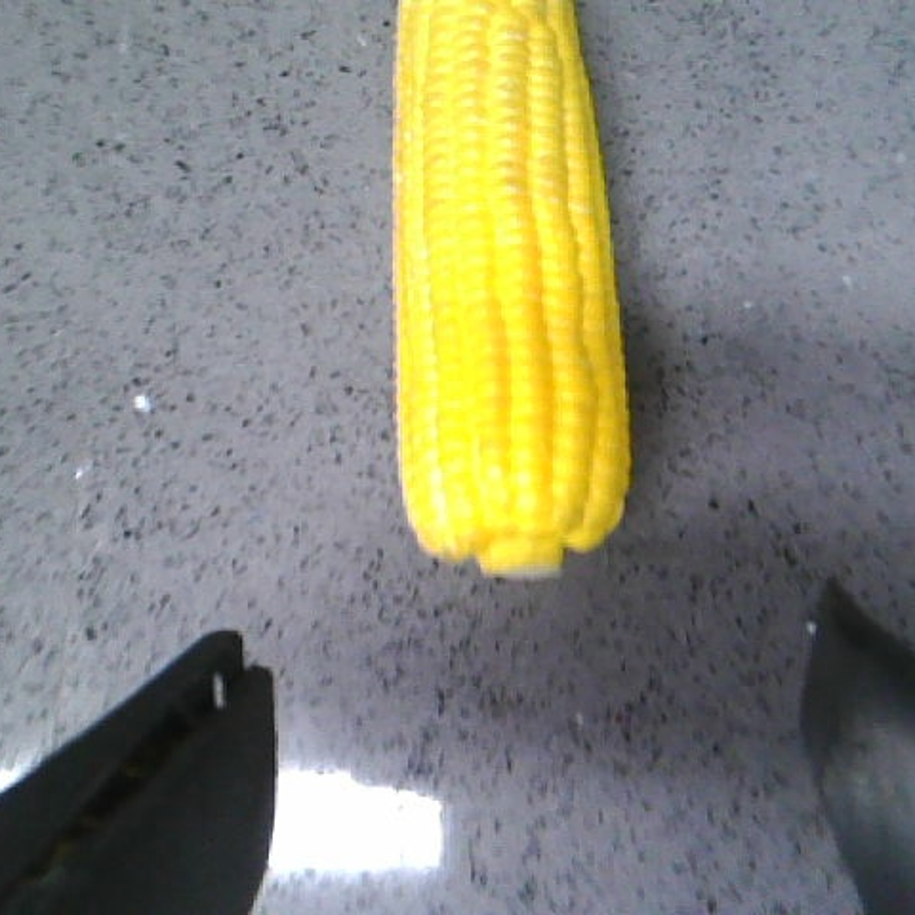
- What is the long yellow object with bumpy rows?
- It is an ear of corn with no husk.
- My hand camera: how far up or down to the corn at pixel (509, 288) from my aim? (in inches)
- Up 1.2in
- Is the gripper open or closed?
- It is open.
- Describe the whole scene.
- A yellow ear of corn lies on a shiny grey speckled surface, with its top end cut off by the edge of the photo. Two dark gripper fingers reach in from the lower left and lower right corners. A bright white reflection shows on the surface near the bottom.
- how much further does the gripper need to advance to be level with the corn at pixel (509, 288)
(in inches)
- 3.8in
